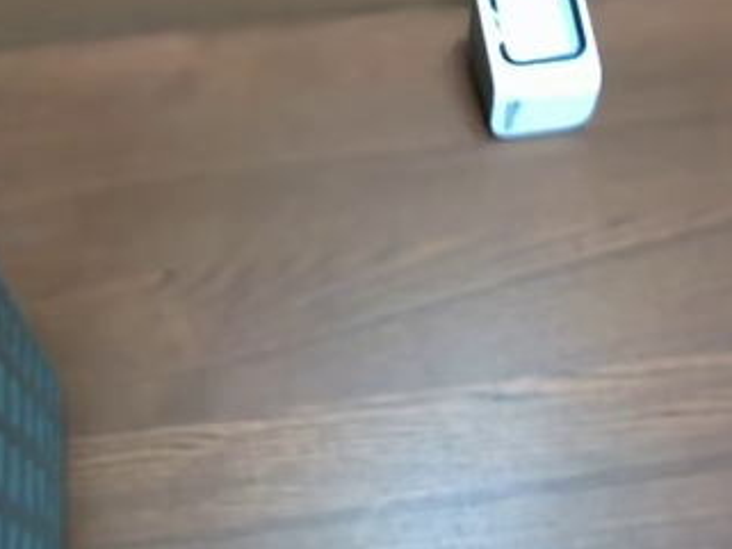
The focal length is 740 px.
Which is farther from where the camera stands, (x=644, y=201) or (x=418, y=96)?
(x=418, y=96)

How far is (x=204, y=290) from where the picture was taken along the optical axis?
56.3 cm

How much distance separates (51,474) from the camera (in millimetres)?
427

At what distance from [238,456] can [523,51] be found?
0.379m

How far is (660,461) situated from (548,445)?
0.076 meters

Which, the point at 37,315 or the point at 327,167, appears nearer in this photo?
the point at 37,315

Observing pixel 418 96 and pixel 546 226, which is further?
pixel 418 96

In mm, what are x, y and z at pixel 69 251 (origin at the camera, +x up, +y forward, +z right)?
(18, 576, -233)

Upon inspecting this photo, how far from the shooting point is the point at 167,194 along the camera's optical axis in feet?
1.973

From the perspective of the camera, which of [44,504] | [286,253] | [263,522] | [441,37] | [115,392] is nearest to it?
[44,504]

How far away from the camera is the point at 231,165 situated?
24.24 inches

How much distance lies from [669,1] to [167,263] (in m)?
0.535

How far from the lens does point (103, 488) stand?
495mm

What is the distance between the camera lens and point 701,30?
69.5 centimetres

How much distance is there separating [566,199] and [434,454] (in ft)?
0.782

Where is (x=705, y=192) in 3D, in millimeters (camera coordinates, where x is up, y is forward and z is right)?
(68, 611, 280)

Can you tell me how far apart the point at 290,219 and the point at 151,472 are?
217mm

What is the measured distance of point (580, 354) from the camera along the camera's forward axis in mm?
545

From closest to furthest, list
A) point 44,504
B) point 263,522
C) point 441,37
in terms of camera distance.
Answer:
1. point 44,504
2. point 263,522
3. point 441,37

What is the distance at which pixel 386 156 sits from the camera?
623mm

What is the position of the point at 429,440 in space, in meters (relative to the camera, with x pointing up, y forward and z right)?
(-0.114, 0.514, 0.044)

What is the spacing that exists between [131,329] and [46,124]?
0.218 meters

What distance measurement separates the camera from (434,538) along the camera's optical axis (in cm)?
48.5
